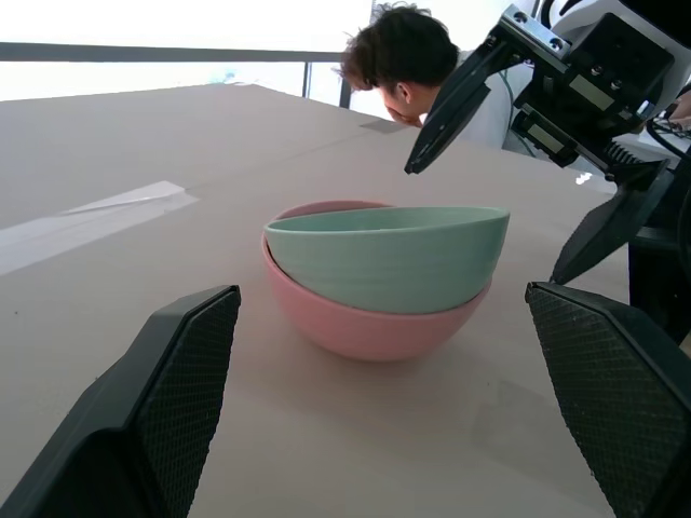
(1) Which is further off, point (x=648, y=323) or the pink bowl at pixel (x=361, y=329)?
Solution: The pink bowl at pixel (x=361, y=329).
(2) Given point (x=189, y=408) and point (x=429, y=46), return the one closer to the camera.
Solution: Point (x=189, y=408).
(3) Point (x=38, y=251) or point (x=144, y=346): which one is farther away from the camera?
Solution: Point (x=38, y=251).
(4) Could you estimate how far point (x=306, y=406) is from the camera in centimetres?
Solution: ~21.6 cm.
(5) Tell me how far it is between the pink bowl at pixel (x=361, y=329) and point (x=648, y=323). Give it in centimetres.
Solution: ~14.3 cm.
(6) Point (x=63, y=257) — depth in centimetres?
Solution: ~30.5 cm.
